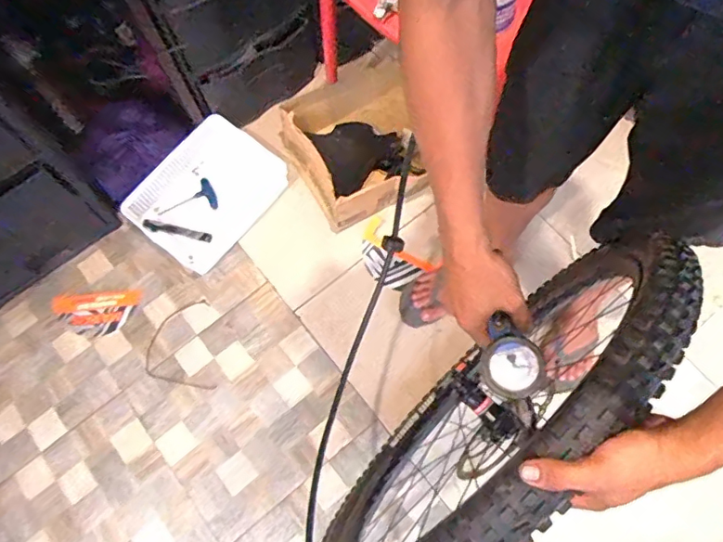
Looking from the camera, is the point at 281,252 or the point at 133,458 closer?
the point at 133,458

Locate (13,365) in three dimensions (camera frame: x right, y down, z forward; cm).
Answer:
(-78.0, 21.1, 116.7)

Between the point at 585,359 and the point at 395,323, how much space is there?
41.6cm

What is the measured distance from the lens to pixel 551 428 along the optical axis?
46.1cm

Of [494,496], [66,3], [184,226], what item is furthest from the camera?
[184,226]

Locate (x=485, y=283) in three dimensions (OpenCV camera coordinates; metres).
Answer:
(0.127, 0.013, 0.533)

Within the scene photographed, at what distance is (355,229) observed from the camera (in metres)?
1.239

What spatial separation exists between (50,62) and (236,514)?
103.6 centimetres

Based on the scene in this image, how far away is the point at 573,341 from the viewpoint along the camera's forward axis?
1140 millimetres

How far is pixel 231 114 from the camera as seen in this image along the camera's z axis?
1.286 metres

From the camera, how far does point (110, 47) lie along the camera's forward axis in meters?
1.225

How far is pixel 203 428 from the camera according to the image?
44.03 inches

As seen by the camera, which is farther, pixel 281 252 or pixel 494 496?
pixel 281 252

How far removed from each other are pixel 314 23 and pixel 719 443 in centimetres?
114.5

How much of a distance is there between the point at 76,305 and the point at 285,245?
499 mm

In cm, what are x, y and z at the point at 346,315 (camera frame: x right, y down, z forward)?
(-3.4, 10.1, 119.6)

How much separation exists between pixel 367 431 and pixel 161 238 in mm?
659

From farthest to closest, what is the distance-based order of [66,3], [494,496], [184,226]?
[184,226] → [66,3] → [494,496]

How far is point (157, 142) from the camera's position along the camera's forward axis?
48.49 inches

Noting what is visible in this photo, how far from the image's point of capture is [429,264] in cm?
121.5

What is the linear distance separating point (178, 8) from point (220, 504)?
963 millimetres

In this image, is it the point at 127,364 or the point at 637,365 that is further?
the point at 127,364

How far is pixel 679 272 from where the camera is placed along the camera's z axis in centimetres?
53.9
